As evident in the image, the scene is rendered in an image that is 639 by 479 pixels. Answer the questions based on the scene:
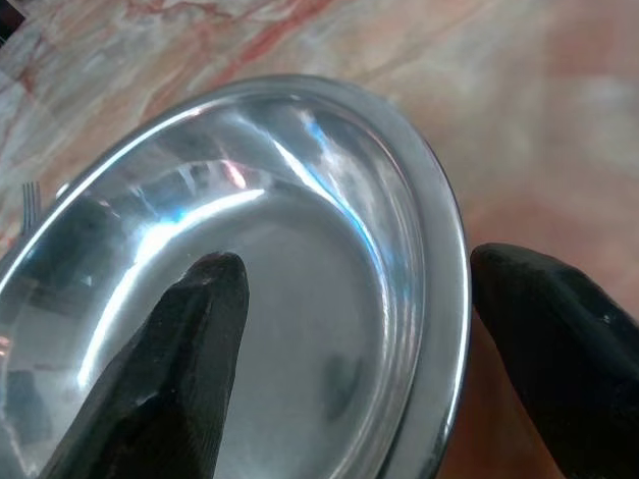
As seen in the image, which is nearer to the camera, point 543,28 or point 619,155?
point 619,155

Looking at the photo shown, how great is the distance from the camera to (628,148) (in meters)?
0.12

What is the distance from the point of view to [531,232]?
11.8 centimetres

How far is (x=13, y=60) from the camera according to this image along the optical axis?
0.56 metres

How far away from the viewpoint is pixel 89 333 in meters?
0.17

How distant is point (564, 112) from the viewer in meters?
0.14

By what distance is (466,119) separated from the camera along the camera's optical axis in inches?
5.96

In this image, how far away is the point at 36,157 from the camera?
0.33 m

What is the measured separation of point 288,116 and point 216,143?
3.8 centimetres

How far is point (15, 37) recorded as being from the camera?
2.171 ft

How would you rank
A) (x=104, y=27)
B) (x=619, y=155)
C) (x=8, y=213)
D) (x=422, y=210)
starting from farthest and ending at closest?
(x=104, y=27) → (x=8, y=213) → (x=619, y=155) → (x=422, y=210)

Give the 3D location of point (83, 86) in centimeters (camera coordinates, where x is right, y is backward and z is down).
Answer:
(-21.9, -37.4, -14.2)

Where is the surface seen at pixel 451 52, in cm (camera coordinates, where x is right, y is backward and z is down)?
(5.7, -17.5, -8.0)

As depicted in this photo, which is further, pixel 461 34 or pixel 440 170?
pixel 461 34

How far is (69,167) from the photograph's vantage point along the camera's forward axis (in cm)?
28.6

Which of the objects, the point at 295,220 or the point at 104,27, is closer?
the point at 295,220

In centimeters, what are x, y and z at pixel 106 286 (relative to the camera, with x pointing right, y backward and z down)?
(-9.3, -17.9, 2.1)

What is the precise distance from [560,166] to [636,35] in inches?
2.36

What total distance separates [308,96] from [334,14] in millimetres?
136

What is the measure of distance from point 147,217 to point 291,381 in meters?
0.10

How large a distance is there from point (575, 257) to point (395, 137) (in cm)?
5.7

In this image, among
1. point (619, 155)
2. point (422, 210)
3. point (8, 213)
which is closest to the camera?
point (422, 210)

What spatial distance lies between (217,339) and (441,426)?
0.134 ft
